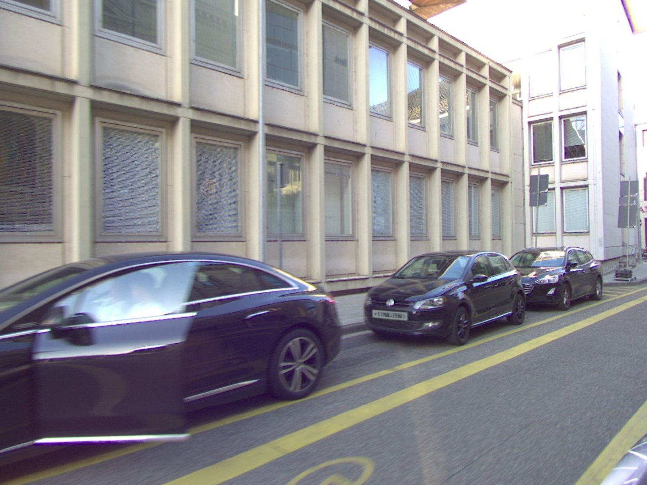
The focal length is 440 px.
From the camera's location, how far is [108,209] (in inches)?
312

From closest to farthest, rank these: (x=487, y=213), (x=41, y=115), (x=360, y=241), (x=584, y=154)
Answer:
(x=41, y=115) < (x=360, y=241) < (x=487, y=213) < (x=584, y=154)

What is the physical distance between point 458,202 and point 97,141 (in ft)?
43.2

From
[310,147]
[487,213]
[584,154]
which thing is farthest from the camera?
[584,154]

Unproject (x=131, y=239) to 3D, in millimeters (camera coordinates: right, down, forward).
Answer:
(-3705, -49, 8217)

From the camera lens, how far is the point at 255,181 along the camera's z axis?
1010 cm

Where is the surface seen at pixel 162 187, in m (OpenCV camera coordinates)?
(-3.27, -1.07, 8.66)

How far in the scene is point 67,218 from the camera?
7433 mm

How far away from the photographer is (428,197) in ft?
51.3

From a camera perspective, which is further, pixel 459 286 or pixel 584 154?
pixel 584 154

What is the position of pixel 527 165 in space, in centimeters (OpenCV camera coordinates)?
(977, -358, 2198)

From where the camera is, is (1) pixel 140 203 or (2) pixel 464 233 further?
(2) pixel 464 233

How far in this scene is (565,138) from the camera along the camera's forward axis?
69.4ft

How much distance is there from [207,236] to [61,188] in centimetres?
298

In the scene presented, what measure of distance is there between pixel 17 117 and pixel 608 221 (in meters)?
22.2

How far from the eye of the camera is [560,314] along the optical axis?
31.9ft

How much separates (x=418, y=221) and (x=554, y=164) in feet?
33.5

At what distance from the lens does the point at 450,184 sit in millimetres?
16789

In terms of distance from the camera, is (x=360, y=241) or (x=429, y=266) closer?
(x=429, y=266)

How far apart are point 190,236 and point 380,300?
4111mm

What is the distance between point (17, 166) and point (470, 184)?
50.8 feet

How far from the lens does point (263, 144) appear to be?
9976 millimetres

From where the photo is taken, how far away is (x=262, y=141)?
969 cm
